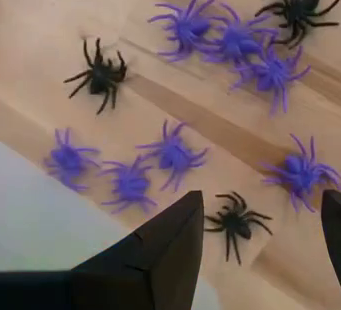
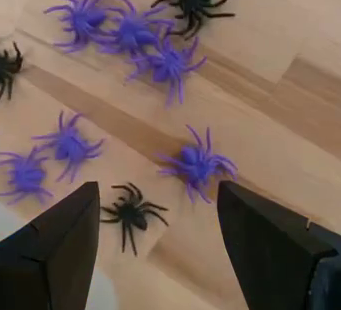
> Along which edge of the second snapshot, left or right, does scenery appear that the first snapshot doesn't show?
right
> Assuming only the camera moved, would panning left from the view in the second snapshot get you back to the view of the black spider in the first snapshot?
yes
